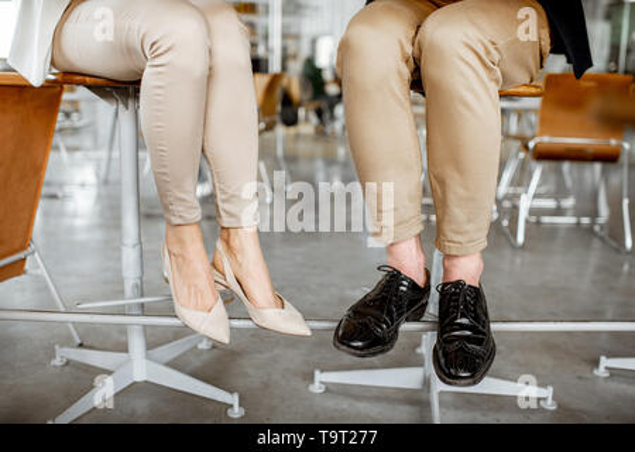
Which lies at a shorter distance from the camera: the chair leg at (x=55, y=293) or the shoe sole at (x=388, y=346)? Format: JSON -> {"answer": "shoe sole"}
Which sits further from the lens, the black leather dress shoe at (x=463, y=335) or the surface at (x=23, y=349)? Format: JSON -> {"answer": "surface at (x=23, y=349)"}
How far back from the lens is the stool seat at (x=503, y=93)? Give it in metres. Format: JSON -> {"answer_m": 1.59}
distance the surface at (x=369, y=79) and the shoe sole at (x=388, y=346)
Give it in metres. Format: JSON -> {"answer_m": 0.45}
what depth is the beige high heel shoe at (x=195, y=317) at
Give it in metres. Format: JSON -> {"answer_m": 1.53}
